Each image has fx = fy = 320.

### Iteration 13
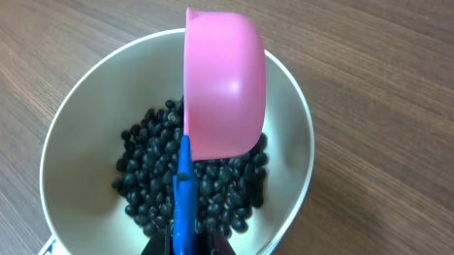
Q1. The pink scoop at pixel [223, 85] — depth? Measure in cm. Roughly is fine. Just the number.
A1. 13

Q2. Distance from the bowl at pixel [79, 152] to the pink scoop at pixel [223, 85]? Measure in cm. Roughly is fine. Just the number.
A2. 14


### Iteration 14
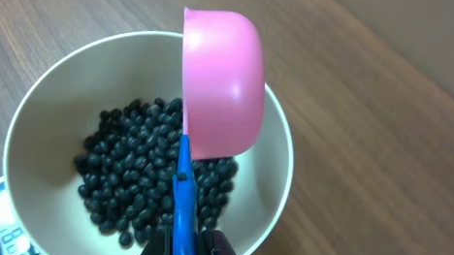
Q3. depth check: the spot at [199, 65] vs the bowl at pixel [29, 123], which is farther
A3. bowl at pixel [29, 123]

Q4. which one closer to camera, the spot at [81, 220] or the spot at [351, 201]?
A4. spot at [81, 220]

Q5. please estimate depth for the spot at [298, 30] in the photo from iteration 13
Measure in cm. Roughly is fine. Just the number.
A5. 33


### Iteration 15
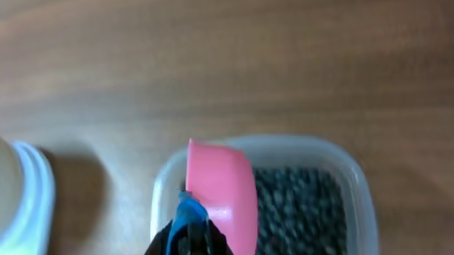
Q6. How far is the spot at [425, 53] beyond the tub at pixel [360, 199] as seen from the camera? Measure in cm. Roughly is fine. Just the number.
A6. 9


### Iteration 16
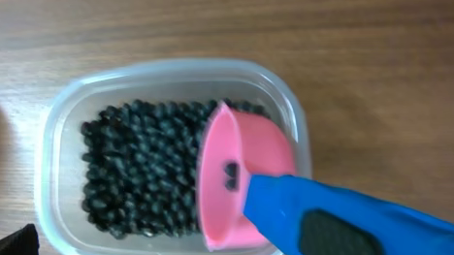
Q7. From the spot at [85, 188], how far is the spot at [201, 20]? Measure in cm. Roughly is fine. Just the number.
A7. 16

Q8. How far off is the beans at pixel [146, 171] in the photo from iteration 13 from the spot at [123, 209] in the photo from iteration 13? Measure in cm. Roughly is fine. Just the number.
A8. 3

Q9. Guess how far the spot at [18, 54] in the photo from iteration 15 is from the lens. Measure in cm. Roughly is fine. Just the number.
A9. 48


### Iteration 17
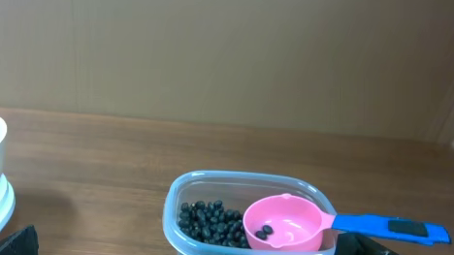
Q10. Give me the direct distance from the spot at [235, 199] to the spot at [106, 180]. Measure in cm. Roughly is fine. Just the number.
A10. 19

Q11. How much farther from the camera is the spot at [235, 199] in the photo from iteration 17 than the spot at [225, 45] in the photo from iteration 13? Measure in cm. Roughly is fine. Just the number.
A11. 21

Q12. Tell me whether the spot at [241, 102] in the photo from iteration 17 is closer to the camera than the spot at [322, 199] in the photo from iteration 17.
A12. no

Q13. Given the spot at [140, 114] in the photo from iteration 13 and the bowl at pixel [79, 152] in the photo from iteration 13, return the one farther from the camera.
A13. spot at [140, 114] in the photo from iteration 13

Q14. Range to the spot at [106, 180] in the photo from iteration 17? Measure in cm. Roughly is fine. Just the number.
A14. 42

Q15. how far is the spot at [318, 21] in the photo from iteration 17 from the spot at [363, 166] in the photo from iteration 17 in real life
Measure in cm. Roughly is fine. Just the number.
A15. 26

